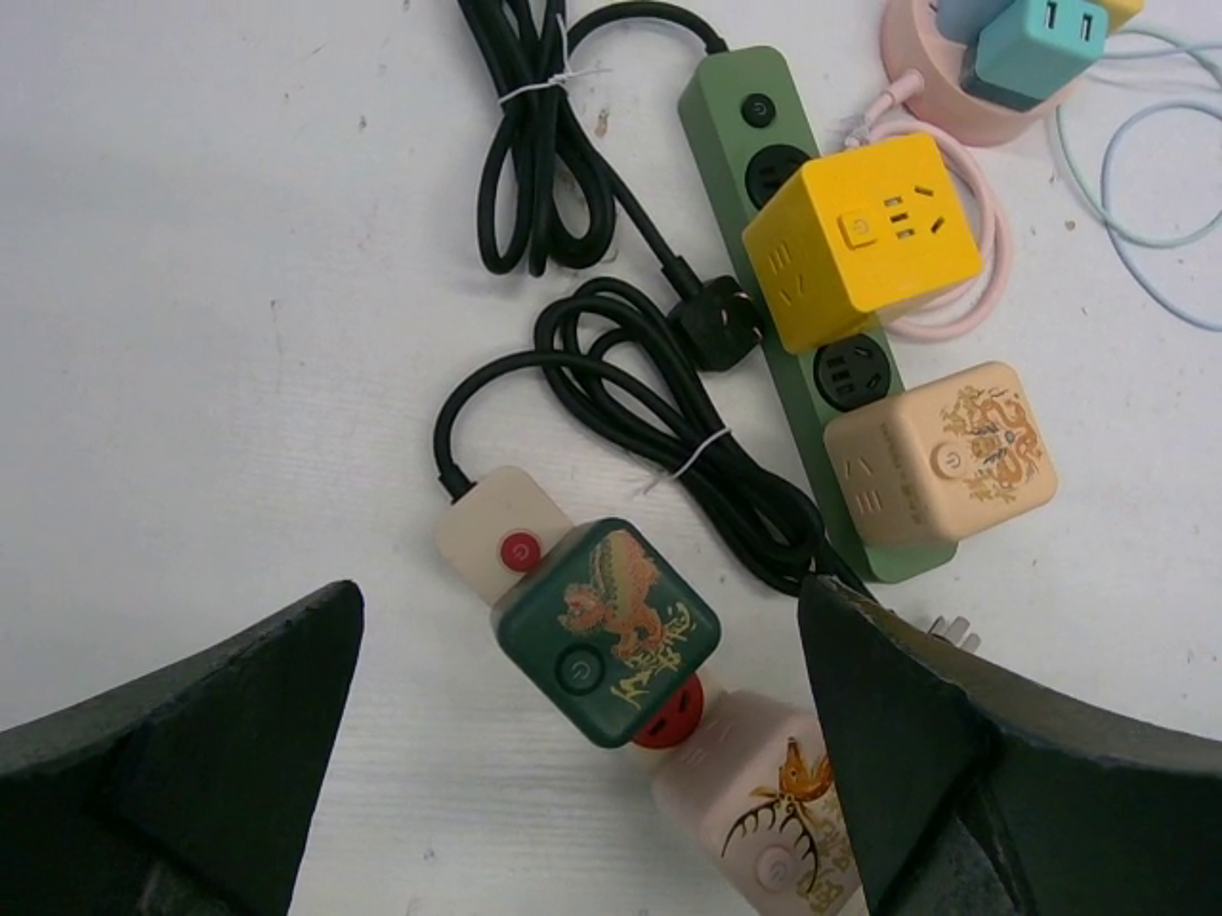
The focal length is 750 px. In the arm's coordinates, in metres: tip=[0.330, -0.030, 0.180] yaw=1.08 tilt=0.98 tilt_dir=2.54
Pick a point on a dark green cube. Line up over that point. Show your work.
Dark green cube: pixel (608, 630)
Spot straight below the gripper: (546, 576)
Gap right in the image ~ 0.020 m
Gap up in the image ~ -0.016 m
Image right, in the arm's axes = (cos(yaw), sin(yaw)) = (cos(1.08), sin(1.08)) = (0.471, 0.882)
Image up, in the arm's axes = (-sin(yaw), cos(yaw)) = (-0.882, 0.471)
Move = gap right * image right + gap up * image up = 0.020 * (0.471, 0.882) + (-0.016) * (-0.882, 0.471) = (0.024, 0.010) m
Target = tip + move = (0.330, -0.030) + (0.024, 0.010) = (0.354, -0.020) m
Length of the move = sqrt(0.024**2 + 0.010**2) = 0.026 m
Lined up already (within 0.02 m)? 0.026 >= 0.02, so no
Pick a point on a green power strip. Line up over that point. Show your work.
Green power strip: pixel (739, 105)
Spot straight below the gripper: (546, 576)
Gap right in the image ~ 0.088 m
Gap up in the image ~ 0.207 m
Image right, in the arm's axes = (cos(yaw), sin(yaw)) = (cos(1.08), sin(1.08)) = (0.471, 0.882)
Image up, in the arm's axes = (-sin(yaw), cos(yaw)) = (-0.882, 0.471)
Move = gap right * image right + gap up * image up = 0.088 * (0.471, 0.882) + 0.207 * (-0.882, 0.471) = (-0.141, 0.175) m
Target = tip + move = (0.330, -0.030) + (-0.141, 0.175) = (0.189, 0.145) m
Length of the move = sqrt((-0.141)**2 + 0.175**2) = 0.225 m
Lined up already (within 0.02 m)? 0.225 >= 0.02, so no
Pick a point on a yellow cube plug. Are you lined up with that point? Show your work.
Yellow cube plug: pixel (863, 233)
Spot straight below the gripper: (546, 576)
Gap right in the image ~ 0.111 m
Gap up in the image ~ 0.122 m
Image right, in the arm's axes = (cos(yaw), sin(yaw)) = (cos(1.08), sin(1.08)) = (0.471, 0.882)
Image up, in the arm's axes = (-sin(yaw), cos(yaw)) = (-0.882, 0.471)
Move = gap right * image right + gap up * image up = 0.111 * (0.471, 0.882) + 0.122 * (-0.882, 0.471) = (-0.055, 0.155) m
Target = tip + move = (0.330, -0.030) + (-0.055, 0.155) = (0.275, 0.125) m
Length of the move = sqrt((-0.055)**2 + 0.155**2) = 0.164 m
Lined up (within 0.02 m)? 0.164 >= 0.02, so no
